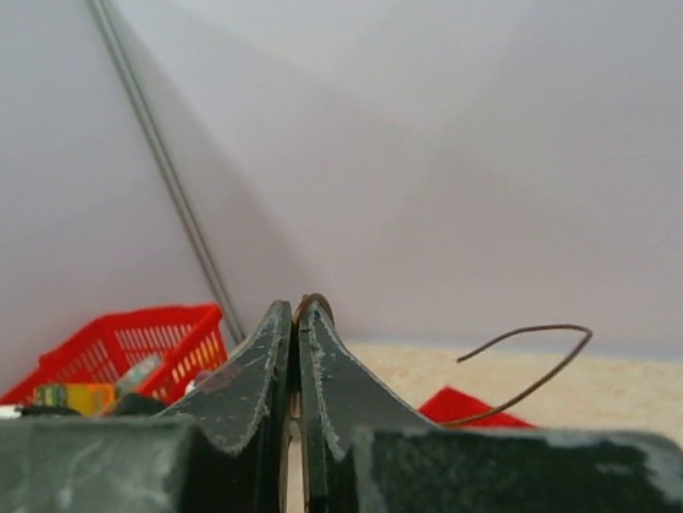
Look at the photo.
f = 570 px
What's the camera's distance to the spot at pixel column 67, row 229? In cm, please.
About 106.0 centimeters.
Figure out the depth difference between the spot at pixel column 88, row 221 and the closer spot at pixel column 532, row 58
In cm, please.
Around 31.4 centimeters, I think.
Camera distance of the spot at pixel column 0, row 166? In cm, please.
It's about 96.1 centimeters away.
Work out which of the spot at pixel column 265, row 190 and the spot at pixel column 440, row 211 is closer to the camera.
The spot at pixel column 440, row 211 is closer.
Could you estimate how far the spot at pixel column 342, row 244 is from the camera? In cm, please.
111.9 centimeters, roughly.
